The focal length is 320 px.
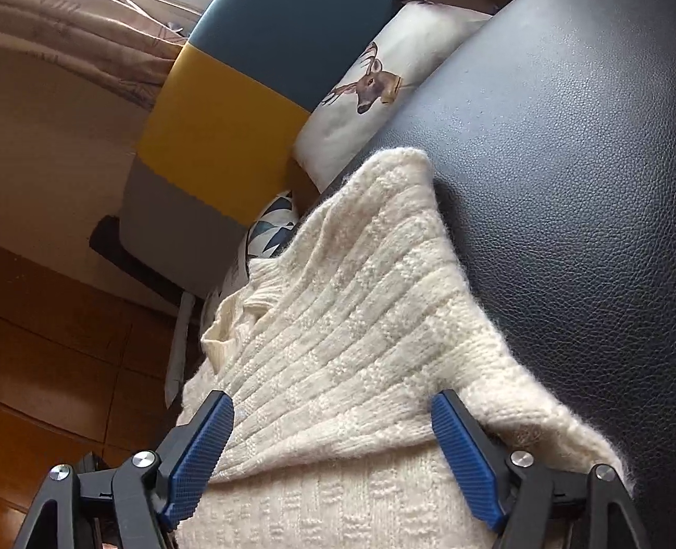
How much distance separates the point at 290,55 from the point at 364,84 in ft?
0.832

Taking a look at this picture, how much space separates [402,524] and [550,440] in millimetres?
68

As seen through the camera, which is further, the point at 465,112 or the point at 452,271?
the point at 465,112

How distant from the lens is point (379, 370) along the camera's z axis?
14.2 cm

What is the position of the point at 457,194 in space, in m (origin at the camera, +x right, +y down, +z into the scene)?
(0.068, -0.047, 0.172)

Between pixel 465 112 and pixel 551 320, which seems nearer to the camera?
pixel 551 320

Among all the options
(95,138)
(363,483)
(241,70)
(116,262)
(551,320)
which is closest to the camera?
(551,320)

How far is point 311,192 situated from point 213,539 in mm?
774

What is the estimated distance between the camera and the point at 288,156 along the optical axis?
2.606ft

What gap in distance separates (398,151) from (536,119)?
8.4 centimetres

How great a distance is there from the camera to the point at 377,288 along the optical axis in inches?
6.28

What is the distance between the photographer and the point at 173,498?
58mm

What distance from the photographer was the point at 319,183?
629 mm

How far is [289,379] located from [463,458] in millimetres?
136

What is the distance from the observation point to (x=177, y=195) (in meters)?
0.866

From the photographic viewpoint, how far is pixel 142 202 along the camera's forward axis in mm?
892

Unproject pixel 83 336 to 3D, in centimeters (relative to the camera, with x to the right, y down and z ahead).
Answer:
(-120.8, 26.2, 115.2)

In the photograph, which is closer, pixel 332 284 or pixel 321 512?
pixel 321 512

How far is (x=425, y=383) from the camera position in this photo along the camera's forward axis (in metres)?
0.122

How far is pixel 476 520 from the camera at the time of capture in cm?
7.7

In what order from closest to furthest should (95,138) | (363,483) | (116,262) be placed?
(363,483)
(95,138)
(116,262)

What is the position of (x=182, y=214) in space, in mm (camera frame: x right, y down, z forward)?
(-480, -195, 903)

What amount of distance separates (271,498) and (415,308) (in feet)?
0.499
